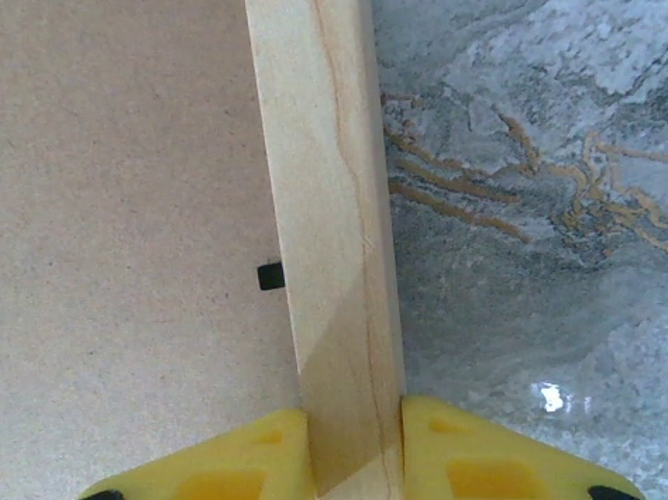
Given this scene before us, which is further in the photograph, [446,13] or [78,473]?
[78,473]

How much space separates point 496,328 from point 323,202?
0.038m

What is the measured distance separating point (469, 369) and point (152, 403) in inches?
2.58

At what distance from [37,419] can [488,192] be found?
109 mm

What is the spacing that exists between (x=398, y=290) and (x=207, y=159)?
0.041 m

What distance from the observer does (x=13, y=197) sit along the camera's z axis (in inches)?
4.32

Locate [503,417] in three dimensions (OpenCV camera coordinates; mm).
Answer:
(31, 30, 100)

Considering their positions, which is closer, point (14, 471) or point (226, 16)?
point (226, 16)

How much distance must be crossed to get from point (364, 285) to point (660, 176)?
0.048 metres

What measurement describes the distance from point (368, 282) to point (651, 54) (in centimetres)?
5.3

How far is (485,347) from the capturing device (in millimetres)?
96

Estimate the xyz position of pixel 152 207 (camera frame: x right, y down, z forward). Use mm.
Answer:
(-34, -8, 104)

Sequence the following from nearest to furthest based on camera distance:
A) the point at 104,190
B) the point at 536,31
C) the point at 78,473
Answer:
the point at 536,31 < the point at 104,190 < the point at 78,473

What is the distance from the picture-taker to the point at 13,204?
0.362ft

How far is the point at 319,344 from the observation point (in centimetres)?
8.9

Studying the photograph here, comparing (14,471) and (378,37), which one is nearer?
(378,37)

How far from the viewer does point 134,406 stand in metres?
0.118

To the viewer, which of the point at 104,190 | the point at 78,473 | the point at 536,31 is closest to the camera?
the point at 536,31

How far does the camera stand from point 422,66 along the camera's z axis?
0.273 ft

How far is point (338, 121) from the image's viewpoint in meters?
0.079

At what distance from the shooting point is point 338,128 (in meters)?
0.080

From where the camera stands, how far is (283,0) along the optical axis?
0.078 meters

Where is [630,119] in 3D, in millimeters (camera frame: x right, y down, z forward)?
(44, -20, 80)
